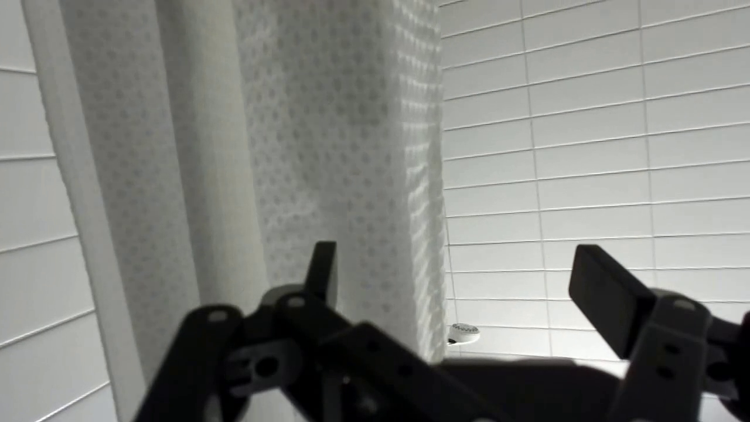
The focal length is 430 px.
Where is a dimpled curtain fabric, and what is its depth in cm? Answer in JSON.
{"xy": [243, 110], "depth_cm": 20.1}
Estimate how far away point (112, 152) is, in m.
0.205
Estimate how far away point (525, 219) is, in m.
1.098
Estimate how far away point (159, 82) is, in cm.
19.6
